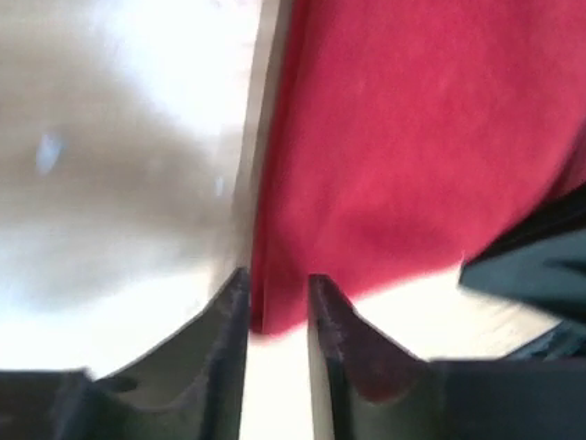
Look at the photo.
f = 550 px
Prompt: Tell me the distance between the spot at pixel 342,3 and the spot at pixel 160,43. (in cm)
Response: 4.2 centimetres

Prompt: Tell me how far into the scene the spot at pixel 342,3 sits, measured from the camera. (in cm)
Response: 12.3 centimetres

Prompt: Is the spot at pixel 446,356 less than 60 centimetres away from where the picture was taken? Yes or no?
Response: yes

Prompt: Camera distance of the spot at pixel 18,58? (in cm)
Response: 9.8 centimetres

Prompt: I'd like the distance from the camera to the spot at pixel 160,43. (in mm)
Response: 112 millimetres

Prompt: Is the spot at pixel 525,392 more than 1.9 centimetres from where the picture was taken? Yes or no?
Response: yes

